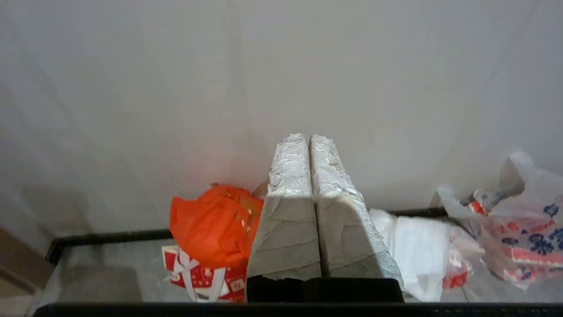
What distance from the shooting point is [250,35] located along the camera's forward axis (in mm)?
495

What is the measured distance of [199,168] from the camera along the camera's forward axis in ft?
2.350

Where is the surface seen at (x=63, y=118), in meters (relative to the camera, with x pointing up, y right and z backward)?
(0.084, -0.453, -0.584)

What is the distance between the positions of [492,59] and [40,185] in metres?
1.078

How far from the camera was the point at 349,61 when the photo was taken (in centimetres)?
54.1

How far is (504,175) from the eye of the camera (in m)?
0.830

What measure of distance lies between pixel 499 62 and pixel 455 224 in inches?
22.33

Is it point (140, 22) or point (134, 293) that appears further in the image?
point (134, 293)

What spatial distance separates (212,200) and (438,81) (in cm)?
56.2

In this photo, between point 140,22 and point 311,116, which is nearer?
point 140,22

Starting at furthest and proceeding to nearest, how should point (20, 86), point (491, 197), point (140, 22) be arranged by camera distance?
point (491, 197), point (20, 86), point (140, 22)

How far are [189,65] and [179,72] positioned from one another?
0.085ft

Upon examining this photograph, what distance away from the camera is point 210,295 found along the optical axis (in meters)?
0.662

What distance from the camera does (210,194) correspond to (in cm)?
69.3

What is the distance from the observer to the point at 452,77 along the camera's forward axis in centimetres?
58.1

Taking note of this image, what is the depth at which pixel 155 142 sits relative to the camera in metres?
0.649

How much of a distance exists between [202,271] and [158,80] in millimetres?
422

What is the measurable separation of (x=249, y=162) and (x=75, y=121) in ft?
1.253

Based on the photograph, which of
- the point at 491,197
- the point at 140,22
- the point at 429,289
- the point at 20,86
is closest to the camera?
the point at 140,22

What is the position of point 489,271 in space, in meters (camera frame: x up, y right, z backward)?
(-0.334, 0.615, -0.837)

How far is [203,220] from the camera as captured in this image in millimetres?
631

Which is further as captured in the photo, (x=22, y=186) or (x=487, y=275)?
(x=487, y=275)

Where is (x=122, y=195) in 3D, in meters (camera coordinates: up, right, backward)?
(-0.099, -0.437, -0.770)
